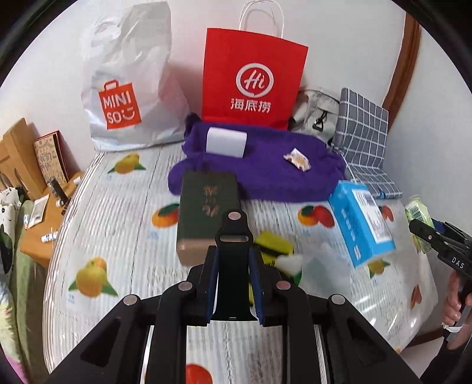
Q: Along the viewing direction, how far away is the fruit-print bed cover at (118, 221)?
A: 25.3 centimetres
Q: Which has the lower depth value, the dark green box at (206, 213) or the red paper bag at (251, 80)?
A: the dark green box
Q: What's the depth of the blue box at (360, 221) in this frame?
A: 25.0 centimetres
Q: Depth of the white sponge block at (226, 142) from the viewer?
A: 35.8 centimetres
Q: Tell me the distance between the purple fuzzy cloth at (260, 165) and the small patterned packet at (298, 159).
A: 9.9 centimetres
